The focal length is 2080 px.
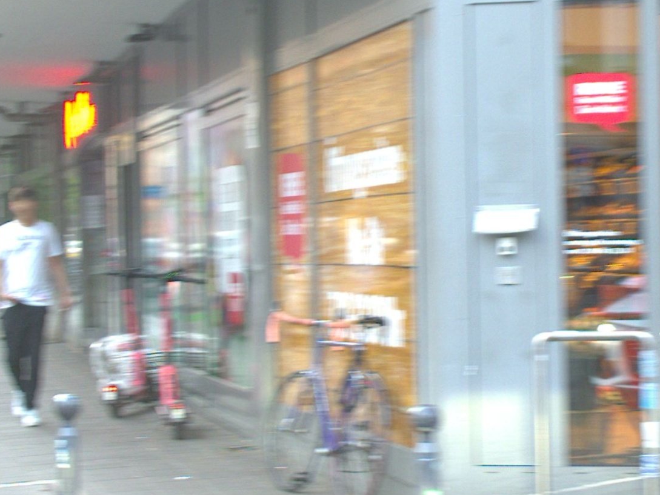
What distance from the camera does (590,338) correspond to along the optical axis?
336 inches

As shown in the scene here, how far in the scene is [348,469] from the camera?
1093cm

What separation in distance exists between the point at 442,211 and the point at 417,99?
0.68 metres

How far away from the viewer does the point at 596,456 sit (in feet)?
31.5

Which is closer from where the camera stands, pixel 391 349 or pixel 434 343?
pixel 434 343

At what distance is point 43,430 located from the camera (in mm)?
15993

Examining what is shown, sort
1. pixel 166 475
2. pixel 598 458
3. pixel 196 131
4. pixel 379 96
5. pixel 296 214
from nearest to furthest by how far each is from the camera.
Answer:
1. pixel 598 458
2. pixel 379 96
3. pixel 166 475
4. pixel 296 214
5. pixel 196 131

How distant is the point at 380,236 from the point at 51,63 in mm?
13251

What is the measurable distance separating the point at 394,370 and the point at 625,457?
5.79ft

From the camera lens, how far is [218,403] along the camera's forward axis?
54.4 ft

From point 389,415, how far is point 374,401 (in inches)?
6.3

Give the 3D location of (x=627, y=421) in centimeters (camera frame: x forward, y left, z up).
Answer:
(959, -137, -80)

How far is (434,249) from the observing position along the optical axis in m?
10.0

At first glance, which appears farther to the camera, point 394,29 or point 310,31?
point 310,31

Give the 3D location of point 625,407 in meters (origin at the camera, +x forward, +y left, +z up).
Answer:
(9.61, -1.37, -0.74)

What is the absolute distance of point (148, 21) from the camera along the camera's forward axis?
19.2m

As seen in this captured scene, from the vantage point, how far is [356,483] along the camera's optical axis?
11.6 metres

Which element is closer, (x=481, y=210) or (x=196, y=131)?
(x=481, y=210)

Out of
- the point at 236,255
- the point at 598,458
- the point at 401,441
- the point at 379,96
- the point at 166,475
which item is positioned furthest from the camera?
the point at 236,255

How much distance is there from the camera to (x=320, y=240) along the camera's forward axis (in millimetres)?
12719

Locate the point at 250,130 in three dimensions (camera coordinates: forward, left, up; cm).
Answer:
(1509, 58, 85)

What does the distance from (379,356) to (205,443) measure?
356cm

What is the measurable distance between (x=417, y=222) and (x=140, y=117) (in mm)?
12165
